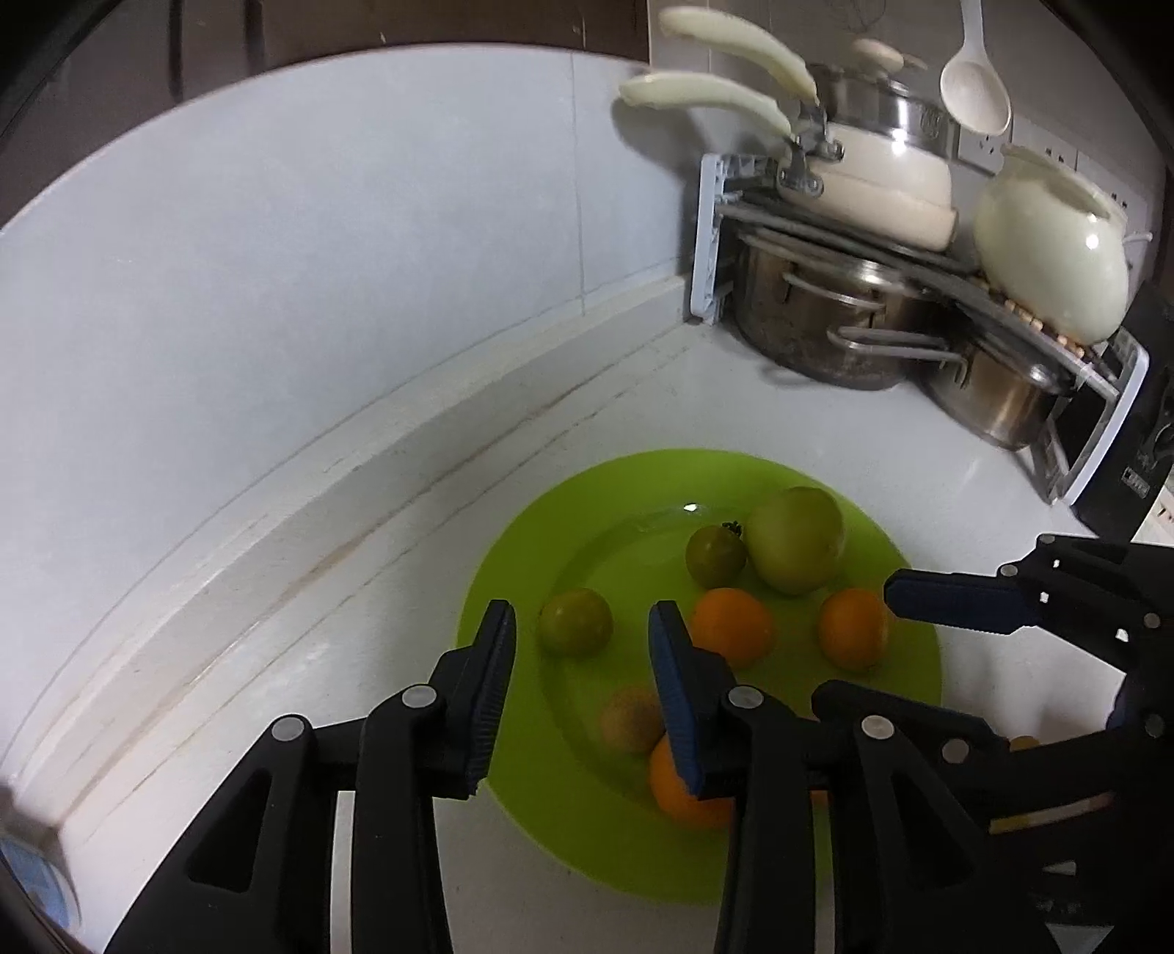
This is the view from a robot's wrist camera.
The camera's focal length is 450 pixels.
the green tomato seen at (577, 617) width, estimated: 3cm
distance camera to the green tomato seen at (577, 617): 18cm
